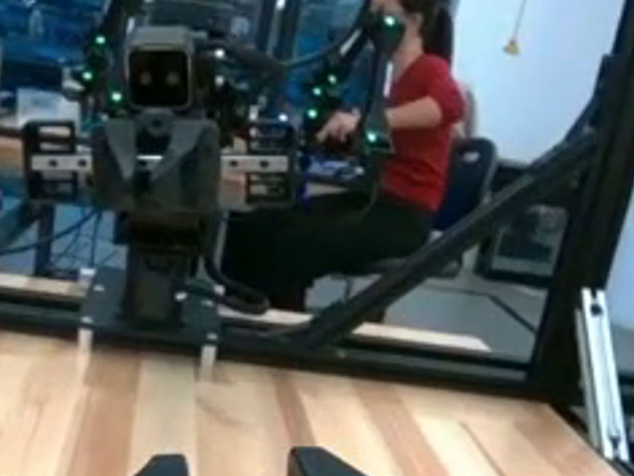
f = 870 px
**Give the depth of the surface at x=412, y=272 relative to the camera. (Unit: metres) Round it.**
Approx. 0.81 m.

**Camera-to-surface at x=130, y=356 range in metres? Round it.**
Approx. 0.72 m.

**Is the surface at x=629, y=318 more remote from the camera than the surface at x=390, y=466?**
Yes.

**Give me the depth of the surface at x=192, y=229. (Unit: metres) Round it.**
Approx. 0.74 m.

